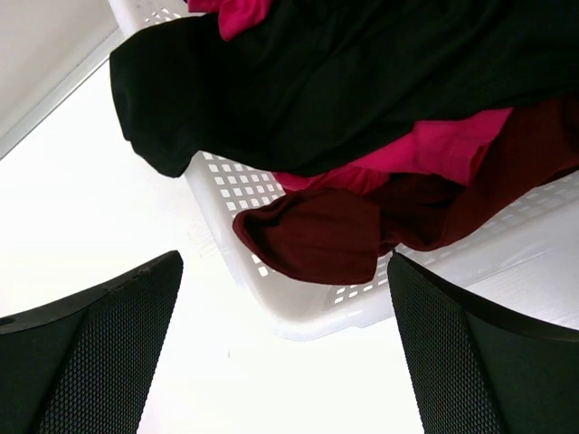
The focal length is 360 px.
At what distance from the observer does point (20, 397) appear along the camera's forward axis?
0.07 metres

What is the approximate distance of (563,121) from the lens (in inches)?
8.02

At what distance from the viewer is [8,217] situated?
1.521 feet

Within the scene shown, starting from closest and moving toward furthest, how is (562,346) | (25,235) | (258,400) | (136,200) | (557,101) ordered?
(562,346), (557,101), (258,400), (136,200), (25,235)

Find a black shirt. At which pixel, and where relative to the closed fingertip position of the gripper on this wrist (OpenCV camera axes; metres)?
[344, 82], offset (0.040, -0.115, 0.108)

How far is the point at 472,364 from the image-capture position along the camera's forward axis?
3.03 inches

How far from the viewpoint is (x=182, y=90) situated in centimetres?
25.8

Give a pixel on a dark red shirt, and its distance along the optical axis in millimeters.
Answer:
(330, 235), 227 millimeters

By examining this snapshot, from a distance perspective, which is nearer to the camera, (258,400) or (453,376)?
(453,376)

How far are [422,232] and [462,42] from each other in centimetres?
12.0

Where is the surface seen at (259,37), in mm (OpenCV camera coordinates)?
(-31, -143, 286)

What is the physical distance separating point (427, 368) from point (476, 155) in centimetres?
16.2

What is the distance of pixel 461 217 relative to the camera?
0.700 feet

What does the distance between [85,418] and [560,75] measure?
0.876 feet

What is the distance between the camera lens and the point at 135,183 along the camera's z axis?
1.299 ft

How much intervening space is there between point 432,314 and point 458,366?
17 millimetres

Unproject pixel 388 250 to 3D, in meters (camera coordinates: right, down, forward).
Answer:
(0.059, 0.024, 0.229)

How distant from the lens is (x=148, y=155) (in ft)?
0.80
